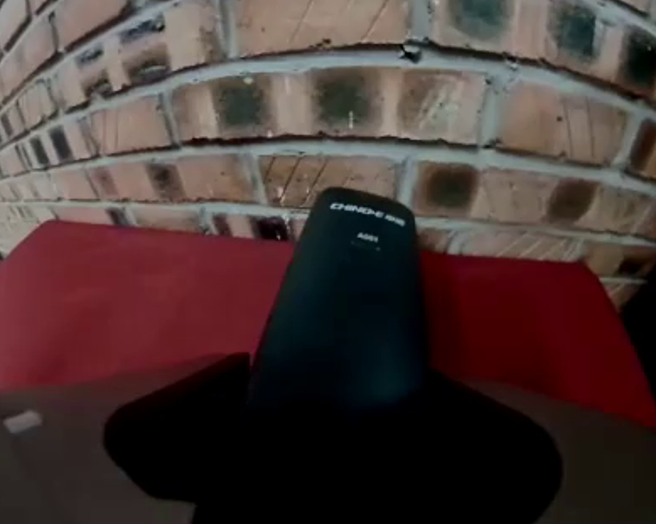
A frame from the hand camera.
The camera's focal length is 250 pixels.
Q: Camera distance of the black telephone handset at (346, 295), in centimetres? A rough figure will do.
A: about 12 centimetres
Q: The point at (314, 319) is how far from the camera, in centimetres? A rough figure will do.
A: about 12 centimetres
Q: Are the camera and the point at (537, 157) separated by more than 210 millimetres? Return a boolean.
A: false
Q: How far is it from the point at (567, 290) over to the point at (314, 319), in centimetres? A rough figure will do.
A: about 21 centimetres
